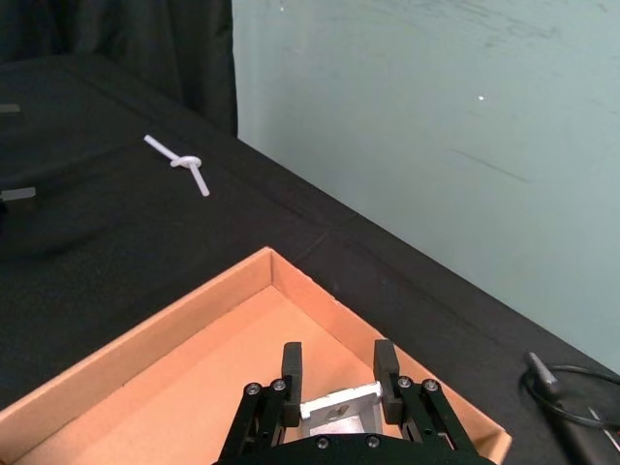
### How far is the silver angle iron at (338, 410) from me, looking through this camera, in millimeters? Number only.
147

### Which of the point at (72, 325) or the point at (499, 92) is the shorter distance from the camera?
point at (72, 325)

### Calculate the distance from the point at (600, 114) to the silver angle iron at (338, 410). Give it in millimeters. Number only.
508

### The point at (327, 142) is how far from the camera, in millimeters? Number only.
783

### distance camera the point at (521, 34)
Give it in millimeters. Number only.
473

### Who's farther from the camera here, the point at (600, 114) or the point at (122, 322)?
point at (600, 114)

